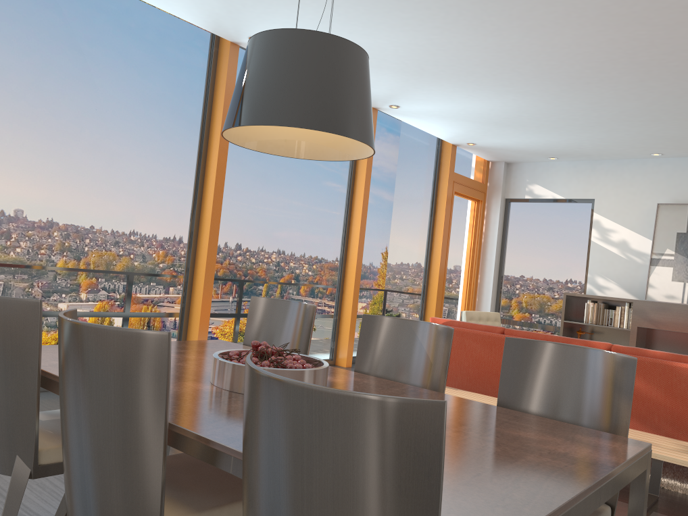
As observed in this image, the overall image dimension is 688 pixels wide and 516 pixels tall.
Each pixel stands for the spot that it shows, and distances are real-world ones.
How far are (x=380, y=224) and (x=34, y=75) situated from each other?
450 centimetres

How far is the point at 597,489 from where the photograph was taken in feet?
4.81

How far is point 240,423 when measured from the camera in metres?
1.66

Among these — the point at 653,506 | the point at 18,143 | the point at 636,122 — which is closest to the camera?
the point at 653,506

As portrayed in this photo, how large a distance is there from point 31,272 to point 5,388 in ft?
9.42

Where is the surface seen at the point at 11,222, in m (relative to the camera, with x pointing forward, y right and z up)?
(4.34, -2.41, 0.26)

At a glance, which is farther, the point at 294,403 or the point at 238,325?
the point at 238,325

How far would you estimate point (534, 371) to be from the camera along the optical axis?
91.1 inches

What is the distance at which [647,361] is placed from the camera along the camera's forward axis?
3.80 m

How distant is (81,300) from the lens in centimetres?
479

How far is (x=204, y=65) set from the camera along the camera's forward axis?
18.2 ft

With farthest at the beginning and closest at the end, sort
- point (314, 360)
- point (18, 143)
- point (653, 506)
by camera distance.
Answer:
point (18, 143) > point (653, 506) > point (314, 360)

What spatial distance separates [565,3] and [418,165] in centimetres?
436

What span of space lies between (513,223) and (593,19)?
5.51 meters

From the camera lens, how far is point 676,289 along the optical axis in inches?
305

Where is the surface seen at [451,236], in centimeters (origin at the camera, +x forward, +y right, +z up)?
(912, 164, 33)

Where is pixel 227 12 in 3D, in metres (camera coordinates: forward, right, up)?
(4.86, -0.95, 2.00)

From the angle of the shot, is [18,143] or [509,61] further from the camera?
[509,61]

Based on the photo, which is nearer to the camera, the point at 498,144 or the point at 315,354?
the point at 315,354

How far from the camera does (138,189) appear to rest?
511 cm

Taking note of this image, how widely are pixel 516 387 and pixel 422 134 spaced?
656cm

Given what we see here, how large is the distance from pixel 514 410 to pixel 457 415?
0.38m

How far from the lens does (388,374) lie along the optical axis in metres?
2.73
